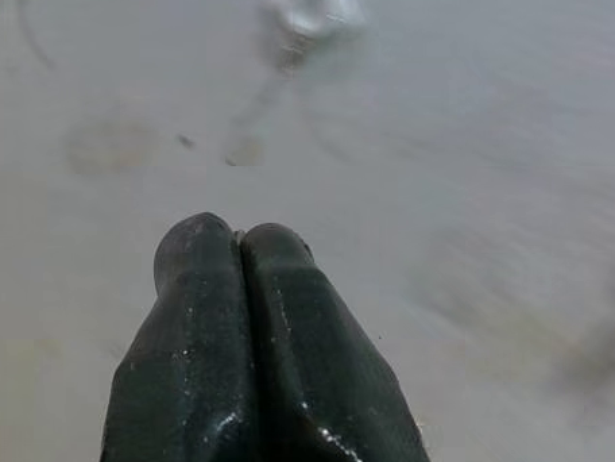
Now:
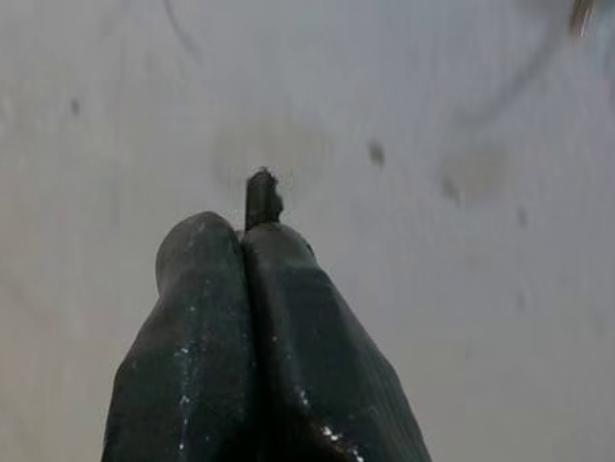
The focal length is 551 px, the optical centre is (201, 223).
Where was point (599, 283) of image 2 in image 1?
[307, 211]
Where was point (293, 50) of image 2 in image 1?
[127, 72]
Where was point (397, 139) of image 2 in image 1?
[197, 132]
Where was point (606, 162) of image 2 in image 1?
[305, 144]
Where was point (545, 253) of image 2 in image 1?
[281, 197]
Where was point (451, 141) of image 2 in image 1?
[228, 133]
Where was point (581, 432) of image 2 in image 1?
hidden
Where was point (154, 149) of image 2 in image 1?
[14, 141]
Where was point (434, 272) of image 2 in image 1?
[223, 215]
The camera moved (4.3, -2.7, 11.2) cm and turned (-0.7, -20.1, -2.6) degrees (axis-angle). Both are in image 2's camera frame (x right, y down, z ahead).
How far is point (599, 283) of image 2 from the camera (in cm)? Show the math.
Match in image 1: (307, 211)
Lens distortion: small
Corrected for the turn = (307, 211) rotated by (0.7, 20.1, 2.6) degrees = (533, 212)
Parallax in y = 212 - 283 = -71 px
Pixels from centre = 212 - 223 = -11 px
Depth = (focal length * move down - pixels from centre * move ahead) / parallax = (551 * (-2.7) - (-11) * 11.2) / (-71) = (-1487.7 - (-123.2)) / (-71) = -1364.5 / (-71) = 19.2 cm
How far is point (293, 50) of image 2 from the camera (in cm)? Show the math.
Match in image 1: (127, 72)
Lens distortion: small
Corrected for the turn = (127, 72) rotated by (0.7, 20.1, 2.6) degrees = (330, 63)
Parallax in x = 330 - 293 = 37 px
Pixels from centre = 330 - 201 = 129 px
Depth = (focal length * move right - pixels from centre * move ahead) / parallax = (551 * 4.3 - 129 * 11.2) / 37 = (2369.3 - 1444.8) / 37 = 924.5 / 37 = 25.0 cm
